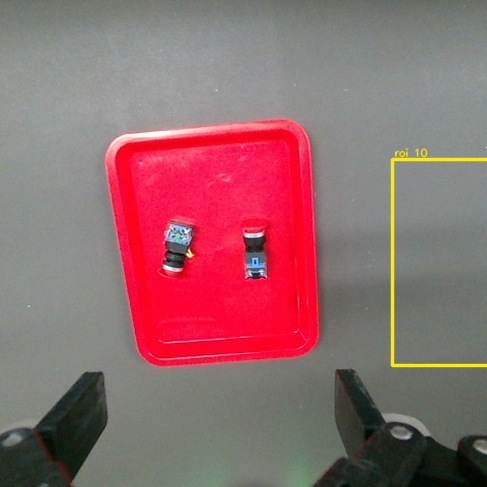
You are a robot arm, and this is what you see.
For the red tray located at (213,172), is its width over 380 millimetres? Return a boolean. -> false
